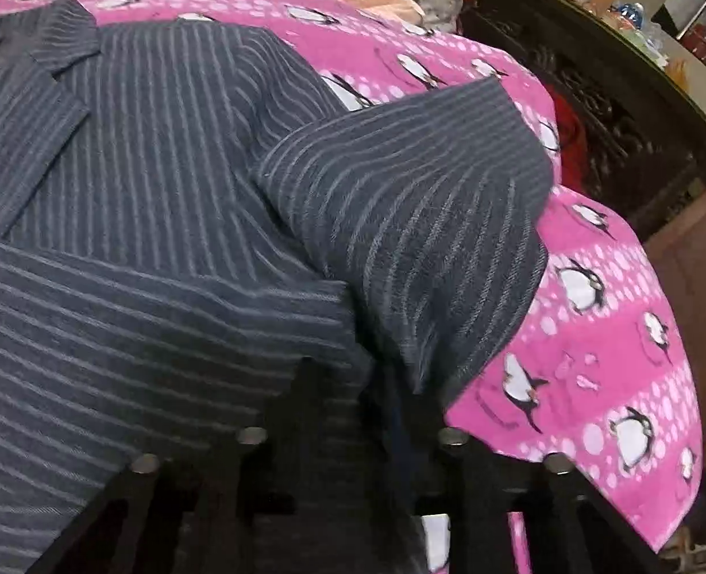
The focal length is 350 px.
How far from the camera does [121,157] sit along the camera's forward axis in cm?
13.5

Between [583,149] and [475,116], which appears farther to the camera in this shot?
[583,149]

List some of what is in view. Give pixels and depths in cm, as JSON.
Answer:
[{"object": "dark carved cabinet", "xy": [613, 83], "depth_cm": 51.0}, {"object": "grey pinstriped jacket", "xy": [154, 153], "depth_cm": 14.1}, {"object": "pink penguin blanket", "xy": [602, 325], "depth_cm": 23.9}]

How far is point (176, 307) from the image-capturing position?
0.119 meters

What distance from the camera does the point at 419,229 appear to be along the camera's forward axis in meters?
0.115

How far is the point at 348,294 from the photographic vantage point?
12.7 centimetres

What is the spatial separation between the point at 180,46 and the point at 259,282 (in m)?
0.149

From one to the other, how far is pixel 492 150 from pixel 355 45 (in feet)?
0.486

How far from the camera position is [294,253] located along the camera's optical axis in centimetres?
14.8

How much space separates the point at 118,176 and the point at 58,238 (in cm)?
4.1

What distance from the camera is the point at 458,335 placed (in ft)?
0.379

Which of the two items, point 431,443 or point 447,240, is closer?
point 431,443

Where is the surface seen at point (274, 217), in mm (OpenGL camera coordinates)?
(-35, 31, -151)

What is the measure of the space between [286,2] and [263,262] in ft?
1.003

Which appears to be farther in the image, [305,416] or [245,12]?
[245,12]

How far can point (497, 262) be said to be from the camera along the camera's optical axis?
116 mm

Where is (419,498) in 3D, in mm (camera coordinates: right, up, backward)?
(15, -47, -68)

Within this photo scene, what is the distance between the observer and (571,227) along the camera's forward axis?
28.8 centimetres
